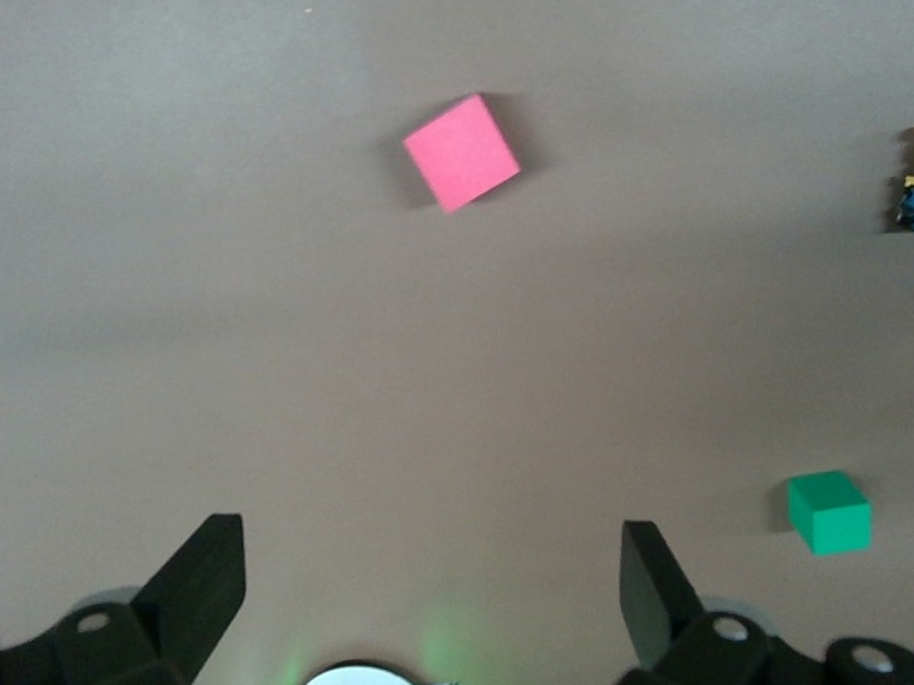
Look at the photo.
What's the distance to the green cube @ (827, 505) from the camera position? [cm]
Approximately 56 centimetres.
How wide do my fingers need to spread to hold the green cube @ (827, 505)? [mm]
Approximately 66 millimetres.
